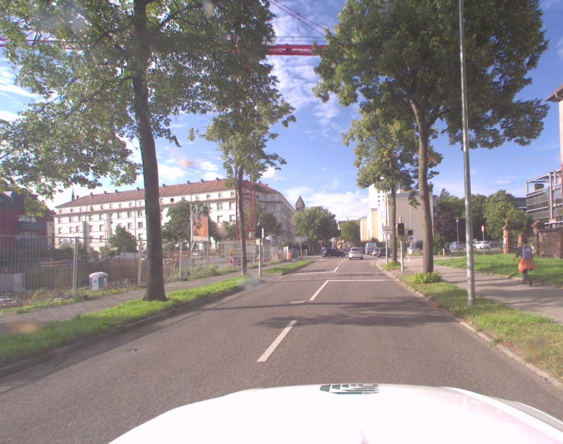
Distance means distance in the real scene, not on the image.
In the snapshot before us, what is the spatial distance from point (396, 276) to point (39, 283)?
49348 millimetres

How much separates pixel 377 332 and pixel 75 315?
7714 millimetres

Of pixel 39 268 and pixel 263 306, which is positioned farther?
pixel 39 268

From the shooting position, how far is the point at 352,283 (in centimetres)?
1648

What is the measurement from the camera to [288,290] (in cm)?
1474

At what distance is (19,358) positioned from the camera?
6.01 m

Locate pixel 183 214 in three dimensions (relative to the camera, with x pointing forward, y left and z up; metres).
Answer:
(60.86, 14.70, 0.98)

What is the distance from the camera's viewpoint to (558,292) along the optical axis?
8779 mm

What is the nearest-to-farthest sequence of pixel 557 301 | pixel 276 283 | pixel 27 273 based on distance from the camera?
pixel 557 301, pixel 276 283, pixel 27 273

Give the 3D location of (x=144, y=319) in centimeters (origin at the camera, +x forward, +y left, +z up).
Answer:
(889, 305, -226)

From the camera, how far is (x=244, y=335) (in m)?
6.89

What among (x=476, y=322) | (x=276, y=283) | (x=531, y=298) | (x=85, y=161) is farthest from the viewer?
(x=276, y=283)

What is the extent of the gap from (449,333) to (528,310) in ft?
8.21

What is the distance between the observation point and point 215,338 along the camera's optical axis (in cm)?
680

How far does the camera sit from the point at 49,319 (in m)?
9.44

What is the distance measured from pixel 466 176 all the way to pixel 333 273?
1656cm

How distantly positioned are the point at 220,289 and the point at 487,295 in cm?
966

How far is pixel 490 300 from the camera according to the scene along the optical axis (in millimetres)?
8460

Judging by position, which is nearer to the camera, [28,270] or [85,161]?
[85,161]

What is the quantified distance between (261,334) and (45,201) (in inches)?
242

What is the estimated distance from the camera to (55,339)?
685cm

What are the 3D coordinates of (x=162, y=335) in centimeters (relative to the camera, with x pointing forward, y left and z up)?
(761, 229, -227)

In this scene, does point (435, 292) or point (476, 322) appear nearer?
point (476, 322)
